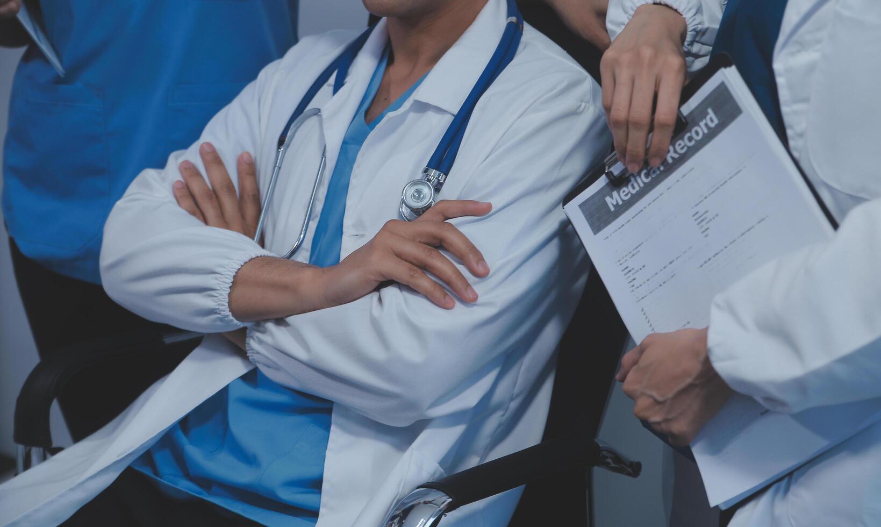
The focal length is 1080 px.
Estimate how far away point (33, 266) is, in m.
1.43
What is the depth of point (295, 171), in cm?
119.2
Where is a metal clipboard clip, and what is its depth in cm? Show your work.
Position in the image: (621, 170)
Edges: (606, 178), (685, 120)
Size in the image = √((685 − 606)² + (178 − 120)²) = 98 px
True size ≈ 8.6 cm
Depth = focal length × true size / size in the image = 1080 × 8.6 / 98 = 94.8 cm
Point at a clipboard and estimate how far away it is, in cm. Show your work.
Position in the image: (625, 177)
Edges: (682, 92), (745, 498)
Size in the image = √((745 − 682)² + (498 − 92)²) = 411 px
True size ≈ 36.1 cm
Depth = focal length × true size / size in the image = 1080 × 36.1 / 411 = 94.9 cm
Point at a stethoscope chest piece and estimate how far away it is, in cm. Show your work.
Position in the image: (421, 194)
Edges: (402, 216), (438, 171)
Size in the image = √((438 − 402)² + (216 − 171)²) = 58 px
True size ≈ 5.7 cm
Depth = focal length × true size / size in the image = 1080 × 5.7 / 58 = 106.1 cm
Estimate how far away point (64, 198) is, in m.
1.38
